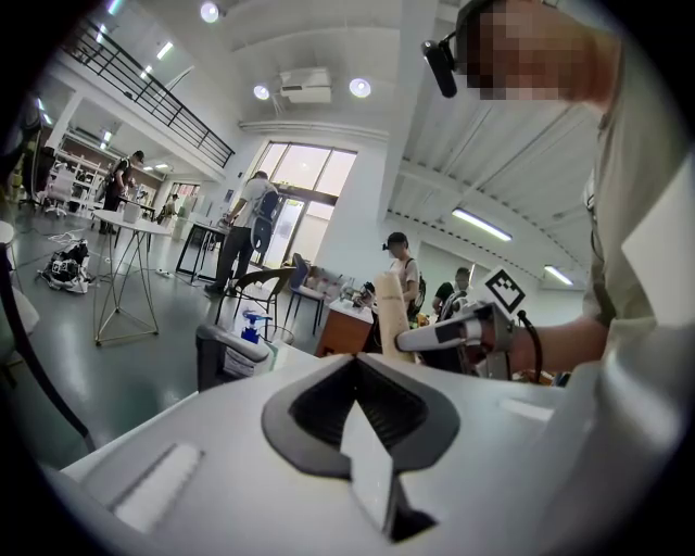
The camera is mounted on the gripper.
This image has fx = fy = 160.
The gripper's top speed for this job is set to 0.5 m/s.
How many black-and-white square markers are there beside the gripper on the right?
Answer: Just one
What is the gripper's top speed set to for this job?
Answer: The gripper's top speed is set to 0.5 m/s.
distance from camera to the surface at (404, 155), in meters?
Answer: 1.98 metres
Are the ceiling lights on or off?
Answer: The ceiling lights are on.
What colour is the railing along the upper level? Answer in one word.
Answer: Black
